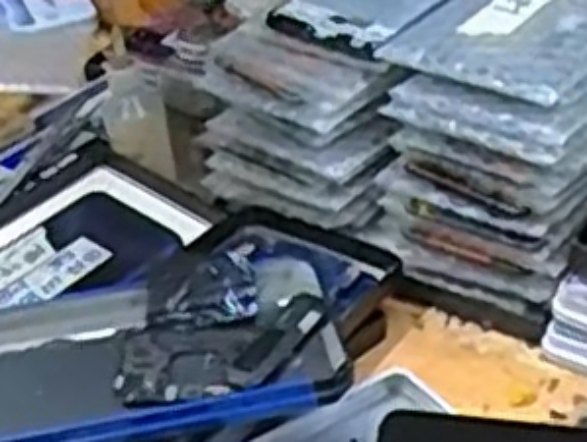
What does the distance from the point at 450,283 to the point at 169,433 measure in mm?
168

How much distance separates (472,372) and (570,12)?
17.4cm

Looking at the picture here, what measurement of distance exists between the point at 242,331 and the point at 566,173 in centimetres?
15.9

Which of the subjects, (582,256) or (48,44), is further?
(48,44)

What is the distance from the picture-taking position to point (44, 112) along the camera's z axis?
752 millimetres

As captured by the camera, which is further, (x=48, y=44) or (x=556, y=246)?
(x=48, y=44)

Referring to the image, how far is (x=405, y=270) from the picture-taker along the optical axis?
0.598m

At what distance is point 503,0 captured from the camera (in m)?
0.572

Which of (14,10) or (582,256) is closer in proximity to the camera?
(582,256)

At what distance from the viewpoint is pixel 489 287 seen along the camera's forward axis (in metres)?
0.577

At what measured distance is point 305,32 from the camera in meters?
0.594

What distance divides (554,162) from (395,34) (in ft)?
0.324

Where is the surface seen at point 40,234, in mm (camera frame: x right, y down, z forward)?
(-130, 7, 615)

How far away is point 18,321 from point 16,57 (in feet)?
0.986

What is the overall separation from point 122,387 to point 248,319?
0.222 feet

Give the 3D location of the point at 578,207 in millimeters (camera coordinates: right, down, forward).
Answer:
(129, -6, 554)

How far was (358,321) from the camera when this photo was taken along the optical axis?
1.857 feet

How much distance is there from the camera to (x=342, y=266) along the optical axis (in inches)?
23.37

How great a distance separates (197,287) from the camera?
0.562 metres

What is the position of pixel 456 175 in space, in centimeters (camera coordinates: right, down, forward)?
(7.5, -2.1, 56.2)

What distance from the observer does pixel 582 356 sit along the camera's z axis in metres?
0.560
